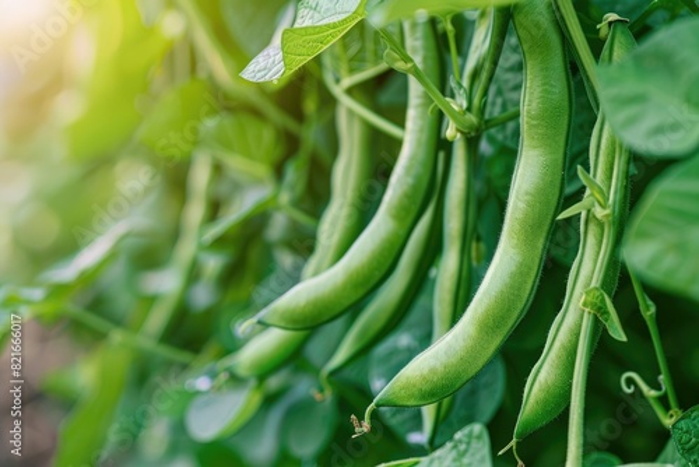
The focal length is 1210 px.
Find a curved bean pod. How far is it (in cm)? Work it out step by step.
Position in the image: (585, 266)
Edges: (522, 438), (631, 35)
Size in pixels = √((631 - 522)² + (438 - 35)²) = 417 px
True size ≈ 13.0 cm
Depth = focal length · true size / size in pixels = 1210 · 13.0 / 417 = 37.7 cm
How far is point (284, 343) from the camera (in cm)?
50.3
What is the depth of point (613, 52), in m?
0.38
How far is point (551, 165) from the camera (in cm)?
37.9
